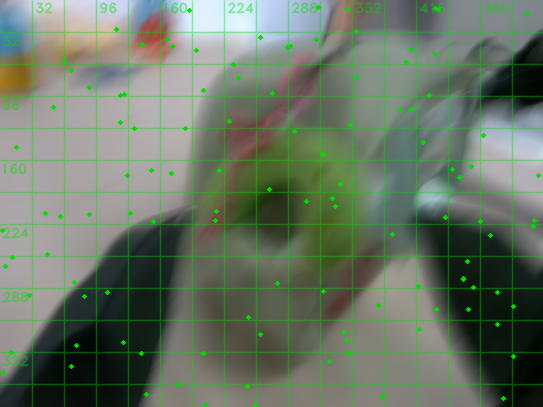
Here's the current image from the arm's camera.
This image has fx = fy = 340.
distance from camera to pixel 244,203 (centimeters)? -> 12.1 cm
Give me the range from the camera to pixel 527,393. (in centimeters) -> 6.2 cm
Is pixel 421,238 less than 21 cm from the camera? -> Yes
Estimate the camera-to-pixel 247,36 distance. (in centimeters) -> 87.0 cm
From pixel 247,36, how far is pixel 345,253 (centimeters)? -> 89.6 cm
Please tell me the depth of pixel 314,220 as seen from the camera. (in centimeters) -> 10.4 cm
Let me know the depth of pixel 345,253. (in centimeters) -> 10.4 cm
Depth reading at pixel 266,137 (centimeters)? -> 11.1 cm
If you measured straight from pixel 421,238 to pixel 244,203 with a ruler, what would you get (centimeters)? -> 5.9 cm
